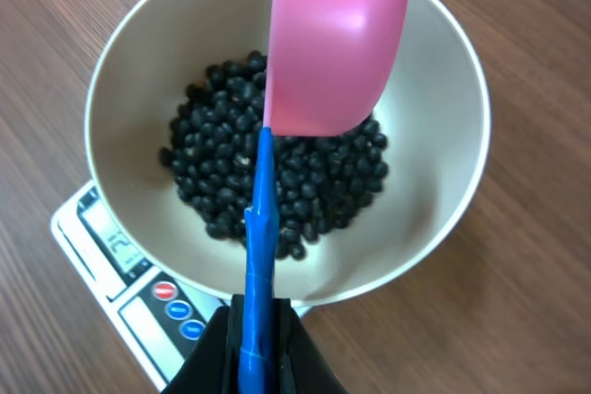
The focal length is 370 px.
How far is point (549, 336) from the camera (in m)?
0.21
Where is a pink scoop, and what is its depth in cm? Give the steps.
Pixel: (335, 30)
Endpoints: (269, 62), (393, 62)
Size in the image = 393 - 269 = 124 px
Actual size ≈ 3.7 cm
Depth = focal length × actual size / size in the image = 370 × 3.7 / 124 = 11.0 cm
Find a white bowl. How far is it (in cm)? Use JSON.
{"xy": [188, 29], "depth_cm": 19.3}
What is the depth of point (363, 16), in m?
0.10
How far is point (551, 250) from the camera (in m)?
0.22
